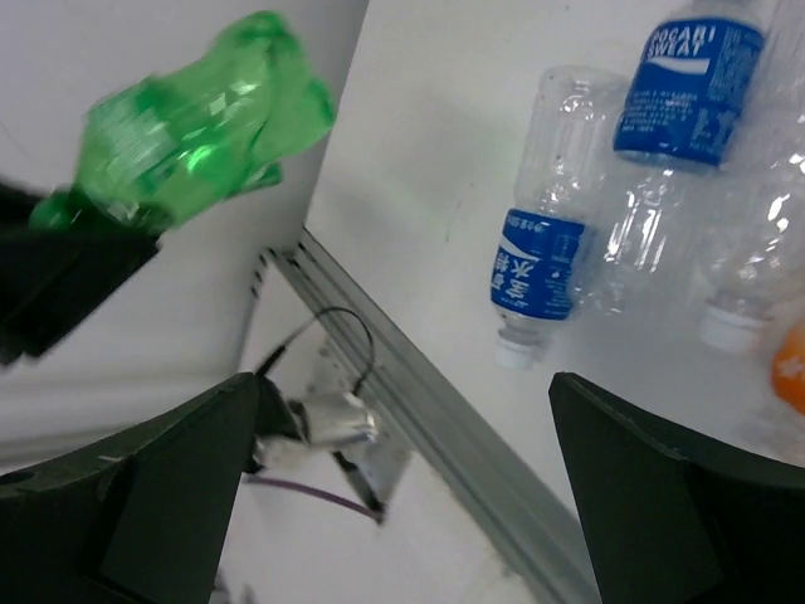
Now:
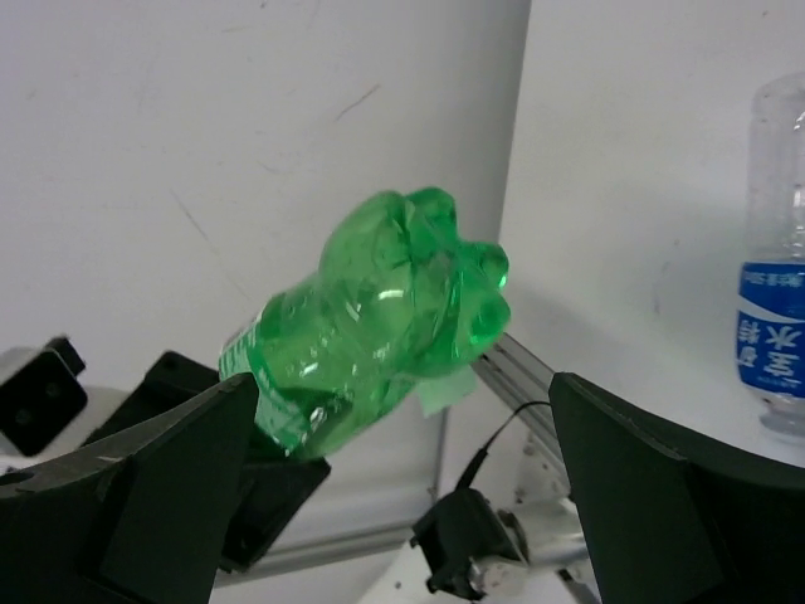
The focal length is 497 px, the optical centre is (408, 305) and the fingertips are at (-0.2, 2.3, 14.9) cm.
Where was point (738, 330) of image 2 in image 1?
[496, 260]
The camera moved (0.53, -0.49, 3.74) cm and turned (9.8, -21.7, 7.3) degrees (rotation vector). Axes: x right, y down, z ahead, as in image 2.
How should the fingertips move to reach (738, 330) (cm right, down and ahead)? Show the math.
In image 1: (496, 260)
Lens distortion: small, but there's too little parallax to triangulate reliably
Depth by eye ≈ 27.6 cm
Right of the camera ≈ 18.6 cm
Down from the camera ≈ 1.4 cm
Offset = (right, down, depth) - fingertips = (18.6, 1.4, 27.6) - (-0.2, 2.3, 14.9) = (18.8, -0.9, 12.7) cm
Between the fingers? no
